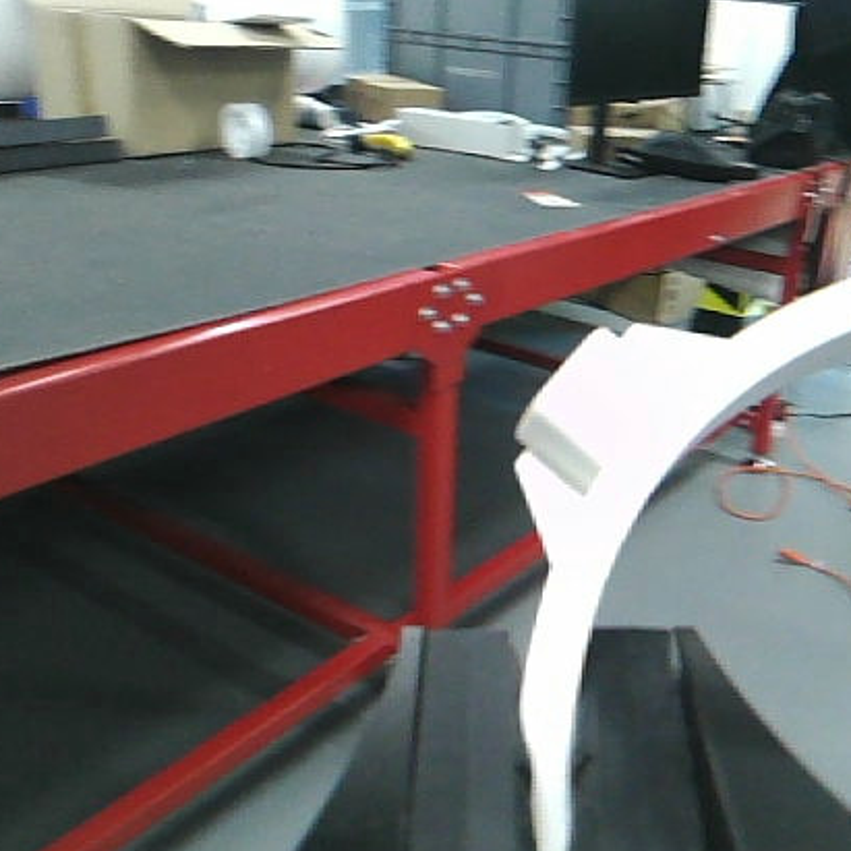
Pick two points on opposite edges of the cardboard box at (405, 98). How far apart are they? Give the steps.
True size ≈ 25.5 cm
Edges: (344, 98), (444, 98)
Size in pixels = 444 − 344 = 100 px
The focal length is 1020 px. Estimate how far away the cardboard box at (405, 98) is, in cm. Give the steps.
Depth = focal length × true size / size in pixels = 1020 × 25.5 / 100 = 260.1 cm
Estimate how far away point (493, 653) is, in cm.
10.8
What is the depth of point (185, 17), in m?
1.940
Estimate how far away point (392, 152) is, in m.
2.206
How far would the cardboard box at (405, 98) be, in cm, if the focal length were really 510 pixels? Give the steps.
Depth = focal length × true size / size in pixels = 510 × 25.5 / 100 = 130.1 cm
